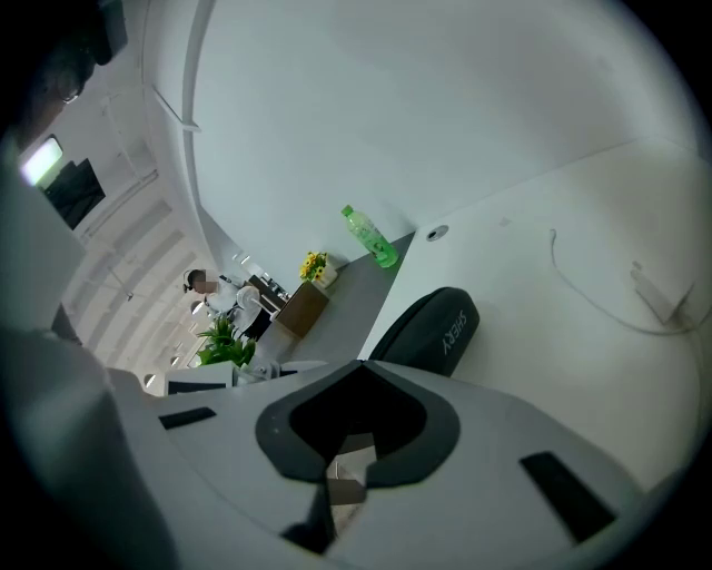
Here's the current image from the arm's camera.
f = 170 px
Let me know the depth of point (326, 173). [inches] 20.7 in
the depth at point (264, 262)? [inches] 53.2 in
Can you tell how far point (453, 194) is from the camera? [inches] 15.6 in
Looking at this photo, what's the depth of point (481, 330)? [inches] 7.0 in
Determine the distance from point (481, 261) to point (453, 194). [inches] 10.0 in
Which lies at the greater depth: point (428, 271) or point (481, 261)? point (428, 271)
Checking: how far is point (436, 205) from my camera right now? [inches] 17.4 in
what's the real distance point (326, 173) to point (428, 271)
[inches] 18.9 in
